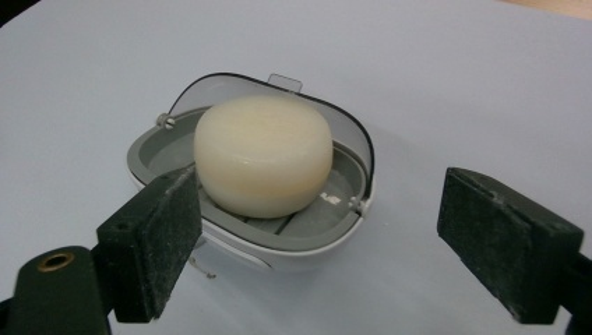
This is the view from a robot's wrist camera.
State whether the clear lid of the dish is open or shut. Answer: Open
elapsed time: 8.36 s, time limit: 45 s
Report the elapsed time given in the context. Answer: 8.36 s
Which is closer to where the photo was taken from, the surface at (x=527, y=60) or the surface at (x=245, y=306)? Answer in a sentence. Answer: The nearer to the camera, of the surface at (x=527, y=60) and the surface at (x=245, y=306), is the surface at (x=245, y=306).
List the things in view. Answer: A rounded cream-coloured bar that looks like soap, a grey and white dish with a clear lid, and dark gripper fingers are on or above a pale surface.
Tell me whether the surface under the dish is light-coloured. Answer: Yes, the surface is light-coloured.
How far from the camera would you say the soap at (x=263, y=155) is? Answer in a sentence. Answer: The depth at the soap at (x=263, y=155) is 5.1 in.
